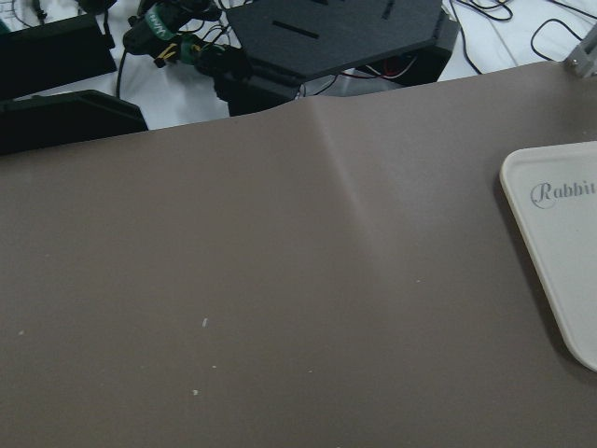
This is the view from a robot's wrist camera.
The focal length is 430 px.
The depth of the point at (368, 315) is 15 in.
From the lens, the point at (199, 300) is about 14 in away.
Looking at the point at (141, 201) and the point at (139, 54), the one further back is the point at (139, 54).
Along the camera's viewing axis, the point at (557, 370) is 14 in out.
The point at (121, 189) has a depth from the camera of 16 in.
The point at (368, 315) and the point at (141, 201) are 9 in apart.
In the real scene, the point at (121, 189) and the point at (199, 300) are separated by 5 in, point to point.
